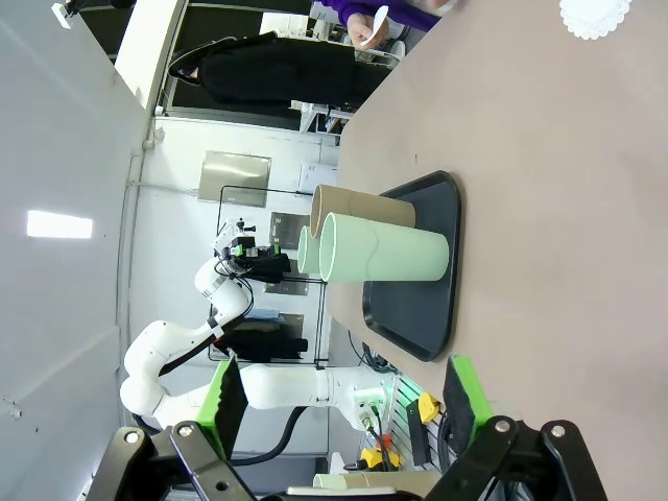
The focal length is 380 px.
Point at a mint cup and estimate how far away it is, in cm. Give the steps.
Position in the image: (360, 249)
Endpoints: (381, 280), (387, 224)
Apparent size = √((387 - 381)² + (280 - 224)²) = 56 px
True size ≈ 7.1 cm
Depth = focal length × true size / apparent size = 380 × 7.1 / 56 = 48.2 cm
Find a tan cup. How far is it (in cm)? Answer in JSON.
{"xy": [330, 198], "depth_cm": 55.0}
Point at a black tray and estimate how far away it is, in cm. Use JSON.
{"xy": [411, 313], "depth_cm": 58.0}
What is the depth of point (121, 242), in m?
3.622
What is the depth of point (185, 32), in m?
3.896
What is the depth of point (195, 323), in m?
4.036
